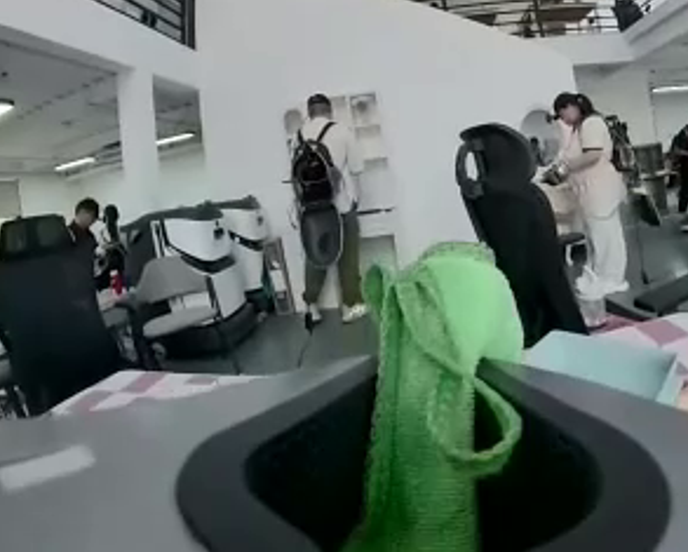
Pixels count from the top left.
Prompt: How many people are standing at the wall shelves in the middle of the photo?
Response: There is one person standing at the wall shelves.

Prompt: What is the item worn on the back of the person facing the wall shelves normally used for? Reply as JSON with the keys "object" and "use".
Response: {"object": "backpack", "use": "carrying personal belongings on the back"}

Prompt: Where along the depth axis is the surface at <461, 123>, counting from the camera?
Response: 2.99 m

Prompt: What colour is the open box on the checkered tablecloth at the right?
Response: Light blue

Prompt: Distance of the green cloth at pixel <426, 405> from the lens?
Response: 0.09 m

